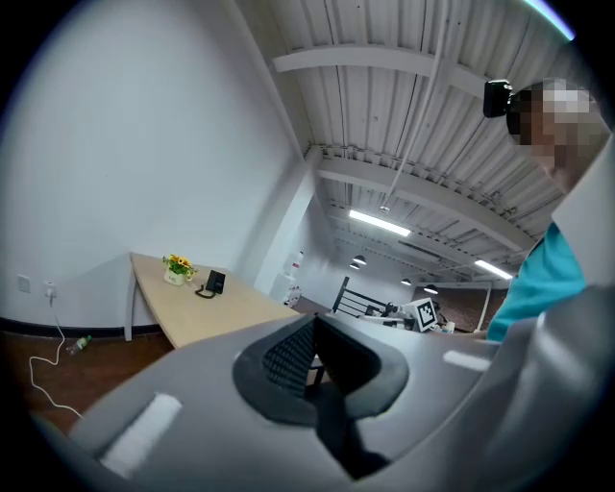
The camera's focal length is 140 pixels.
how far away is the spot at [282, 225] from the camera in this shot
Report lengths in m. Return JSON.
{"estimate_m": 1.74}
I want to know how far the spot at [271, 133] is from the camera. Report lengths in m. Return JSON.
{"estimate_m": 1.25}
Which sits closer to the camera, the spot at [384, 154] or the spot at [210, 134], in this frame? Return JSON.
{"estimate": "spot at [210, 134]"}
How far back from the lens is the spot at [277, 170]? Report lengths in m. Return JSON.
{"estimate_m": 1.59}
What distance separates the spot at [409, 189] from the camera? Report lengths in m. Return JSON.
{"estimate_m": 1.59}
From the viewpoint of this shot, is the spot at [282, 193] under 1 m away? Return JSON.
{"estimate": false}
